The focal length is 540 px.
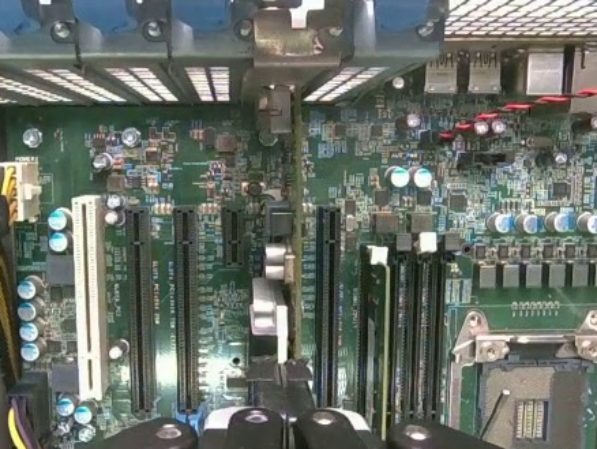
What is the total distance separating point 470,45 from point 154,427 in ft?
0.571

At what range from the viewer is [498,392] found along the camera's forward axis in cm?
25.4

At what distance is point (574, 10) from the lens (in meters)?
0.167

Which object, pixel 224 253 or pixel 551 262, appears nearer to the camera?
pixel 224 253

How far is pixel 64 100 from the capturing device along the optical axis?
19.7cm

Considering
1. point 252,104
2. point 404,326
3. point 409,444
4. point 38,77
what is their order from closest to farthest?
point 409,444 < point 38,77 < point 252,104 < point 404,326

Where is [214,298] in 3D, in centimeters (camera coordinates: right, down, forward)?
(-3.7, 3.2, 23.5)

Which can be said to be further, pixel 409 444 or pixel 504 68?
pixel 504 68

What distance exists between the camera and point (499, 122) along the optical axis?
229 millimetres

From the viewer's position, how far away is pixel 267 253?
0.602 feet

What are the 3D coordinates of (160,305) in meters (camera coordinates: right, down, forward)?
(-0.061, 0.035, 0.232)

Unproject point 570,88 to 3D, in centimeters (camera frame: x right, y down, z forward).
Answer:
(10.3, -5.2, 21.3)

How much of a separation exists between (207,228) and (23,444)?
11.2 cm

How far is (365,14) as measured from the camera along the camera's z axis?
12.2 centimetres

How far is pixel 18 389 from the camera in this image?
0.213m

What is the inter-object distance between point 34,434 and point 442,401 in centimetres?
17.7

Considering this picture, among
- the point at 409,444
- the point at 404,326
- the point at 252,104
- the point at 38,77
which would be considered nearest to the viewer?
the point at 409,444

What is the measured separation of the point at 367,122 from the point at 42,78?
5.39 inches

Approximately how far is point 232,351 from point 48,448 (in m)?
0.091

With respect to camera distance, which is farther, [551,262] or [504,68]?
[551,262]

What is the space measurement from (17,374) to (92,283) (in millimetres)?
56

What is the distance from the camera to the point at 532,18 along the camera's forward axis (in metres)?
0.173

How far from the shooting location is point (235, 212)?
0.227m
